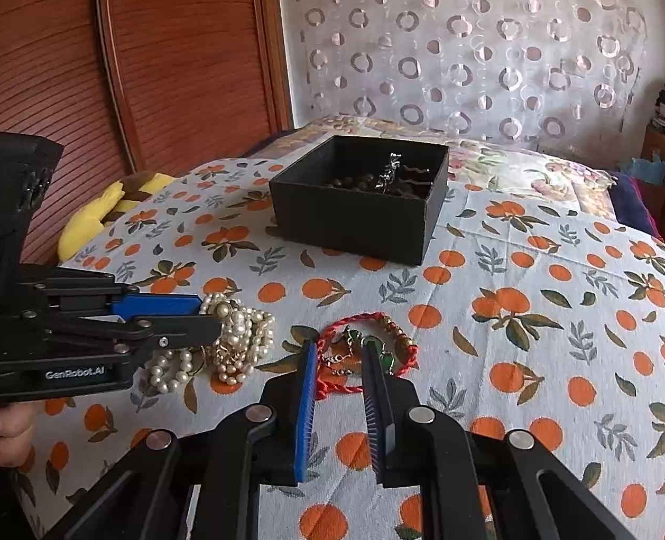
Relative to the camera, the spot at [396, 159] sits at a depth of 28.5 centimetres.
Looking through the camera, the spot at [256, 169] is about 43.5 centimetres away.
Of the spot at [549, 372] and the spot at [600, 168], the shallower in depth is the spot at [549, 372].
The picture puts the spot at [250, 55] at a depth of 109.4 centimetres.
